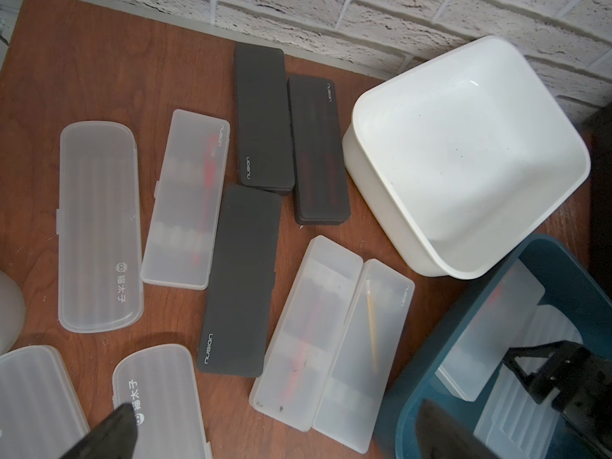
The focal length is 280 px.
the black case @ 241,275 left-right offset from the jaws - 4.2 cm to the left
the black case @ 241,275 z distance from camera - 31.5 cm
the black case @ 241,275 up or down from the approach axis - down
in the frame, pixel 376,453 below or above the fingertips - below
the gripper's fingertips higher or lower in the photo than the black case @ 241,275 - lower
